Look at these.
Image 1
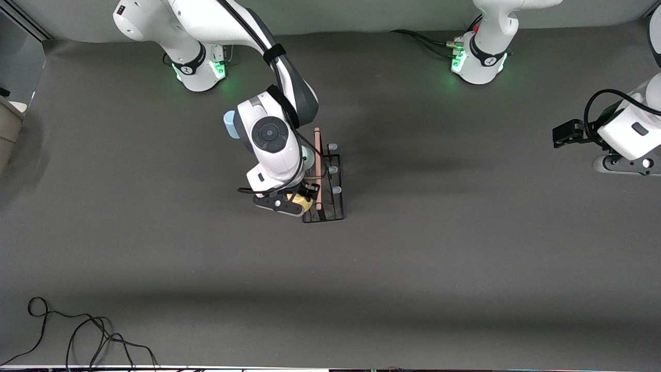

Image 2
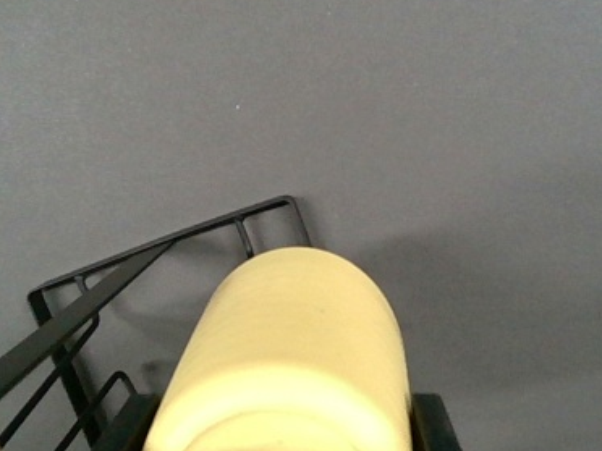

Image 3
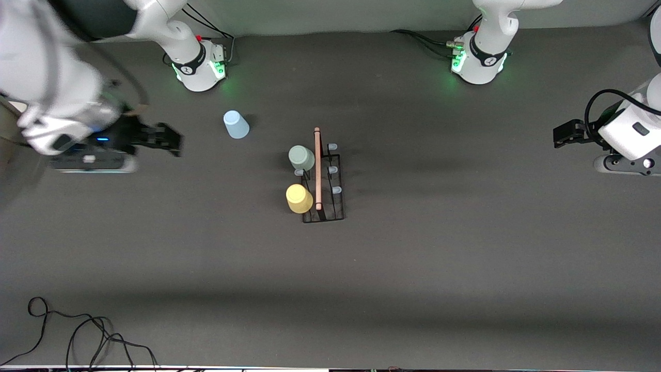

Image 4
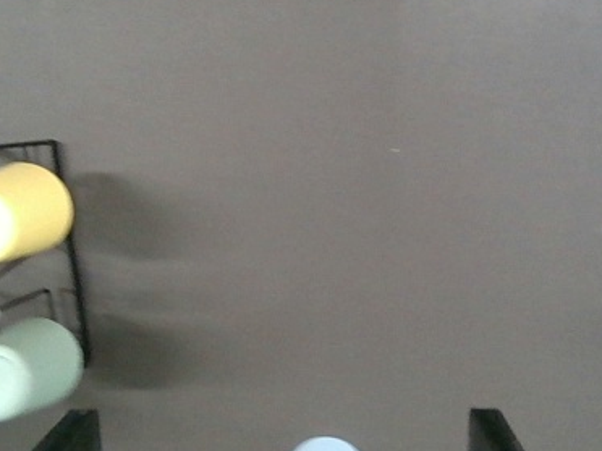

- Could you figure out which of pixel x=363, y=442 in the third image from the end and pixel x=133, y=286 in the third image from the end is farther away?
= pixel x=133, y=286 in the third image from the end
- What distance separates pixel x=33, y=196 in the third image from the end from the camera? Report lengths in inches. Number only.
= 11.6
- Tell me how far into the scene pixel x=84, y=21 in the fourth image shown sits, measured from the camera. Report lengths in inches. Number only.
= 22.1
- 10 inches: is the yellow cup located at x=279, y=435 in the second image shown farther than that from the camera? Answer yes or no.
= no
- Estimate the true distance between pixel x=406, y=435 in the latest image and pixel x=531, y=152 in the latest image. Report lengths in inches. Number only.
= 12.3
